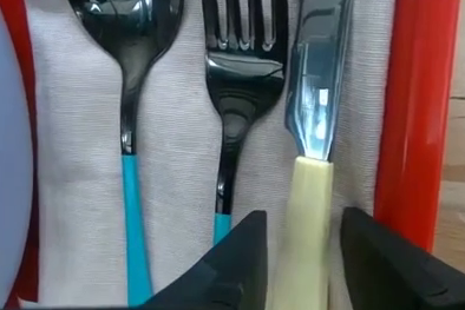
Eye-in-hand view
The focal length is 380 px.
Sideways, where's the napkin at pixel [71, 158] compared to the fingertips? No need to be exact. 8 cm left
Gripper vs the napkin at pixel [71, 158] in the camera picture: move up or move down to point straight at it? Up
